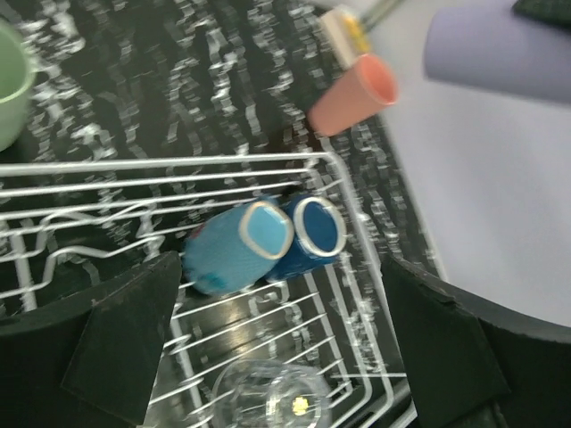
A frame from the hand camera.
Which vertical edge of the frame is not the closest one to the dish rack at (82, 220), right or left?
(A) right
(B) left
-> A
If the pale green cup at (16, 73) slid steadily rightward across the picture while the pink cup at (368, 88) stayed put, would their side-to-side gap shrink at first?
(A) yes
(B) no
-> A
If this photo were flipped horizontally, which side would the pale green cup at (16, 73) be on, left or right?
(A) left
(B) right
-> B
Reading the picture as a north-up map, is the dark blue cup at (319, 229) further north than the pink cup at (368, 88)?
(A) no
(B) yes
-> A
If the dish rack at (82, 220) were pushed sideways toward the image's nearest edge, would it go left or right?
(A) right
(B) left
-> B
